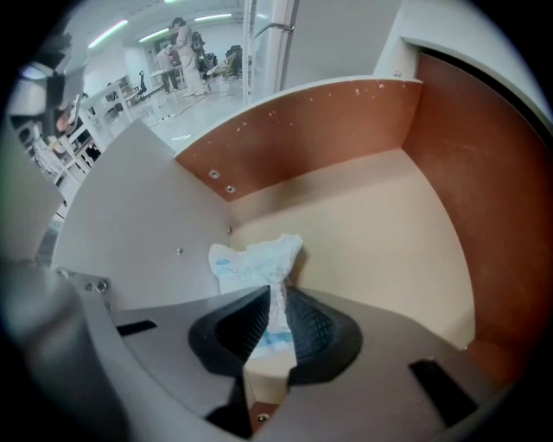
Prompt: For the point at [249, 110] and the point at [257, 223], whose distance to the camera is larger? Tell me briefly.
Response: I think the point at [257, 223].

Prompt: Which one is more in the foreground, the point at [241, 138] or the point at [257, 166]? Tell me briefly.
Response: The point at [241, 138], by the look of it.

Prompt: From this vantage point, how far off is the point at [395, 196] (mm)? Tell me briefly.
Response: Somewhere near 115 mm.

